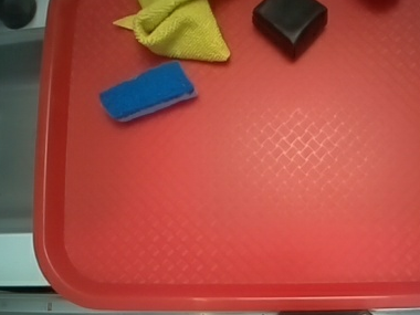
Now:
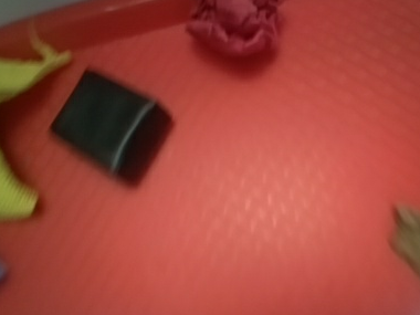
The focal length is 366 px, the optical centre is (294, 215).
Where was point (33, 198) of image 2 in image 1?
[229, 52]
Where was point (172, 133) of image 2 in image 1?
[322, 36]
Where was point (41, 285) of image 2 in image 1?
[220, 108]
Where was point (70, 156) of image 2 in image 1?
[254, 33]
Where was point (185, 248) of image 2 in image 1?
[318, 106]
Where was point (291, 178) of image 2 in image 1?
[393, 80]
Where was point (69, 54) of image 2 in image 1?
out of view
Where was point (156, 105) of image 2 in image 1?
[325, 11]
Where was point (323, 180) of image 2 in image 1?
[412, 86]
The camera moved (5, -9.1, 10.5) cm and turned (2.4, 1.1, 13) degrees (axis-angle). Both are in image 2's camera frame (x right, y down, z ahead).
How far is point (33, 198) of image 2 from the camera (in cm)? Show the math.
In image 1: (229, 52)
Lens distortion: too large to triangulate
Depth ≈ 17.6 cm
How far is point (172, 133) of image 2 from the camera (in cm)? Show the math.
In image 1: (322, 36)
Lens distortion: small
Without the rotation = (322, 36) rotated by (-2.4, -1.1, -13) degrees = (276, 54)
Shift in x = 276 - 172 = 104 px
Pixels from centre = 276 - 294 = -18 px
Depth = (focal length · move right - pixels from centre · move ahead) / shift = (366 · 5 - (-18) · 10.5) / 104 = (1830 - (-189)) / 104 = 2019 / 104 = 19.4 cm
